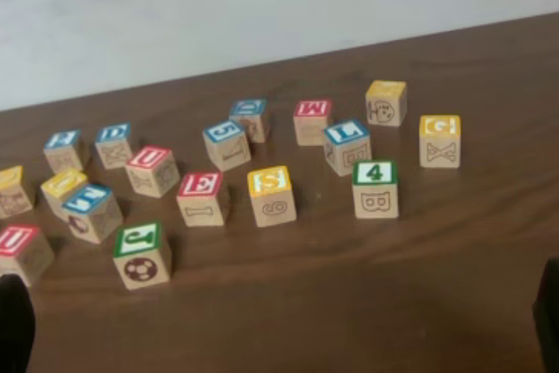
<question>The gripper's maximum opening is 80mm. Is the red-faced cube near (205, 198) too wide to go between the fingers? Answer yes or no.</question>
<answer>No</answer>
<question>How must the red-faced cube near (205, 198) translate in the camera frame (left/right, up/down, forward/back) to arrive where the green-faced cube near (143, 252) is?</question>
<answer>Left 35mm, then down 30mm, then back 40mm</answer>
